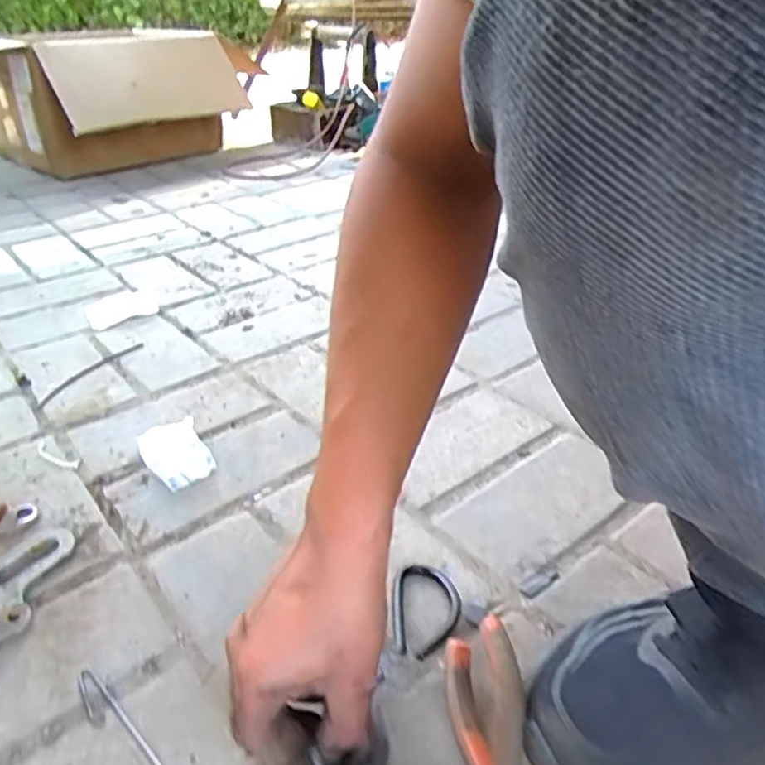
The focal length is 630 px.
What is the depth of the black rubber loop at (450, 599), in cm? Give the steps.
Edge pixels: (421, 564), (421, 660)
Actual span ≈ 6.5 cm
Apparent span = 660 − 564 = 96 px
Depth = focal length × actual span / apparent span = 630 × 6.5 / 96 = 42.7 cm
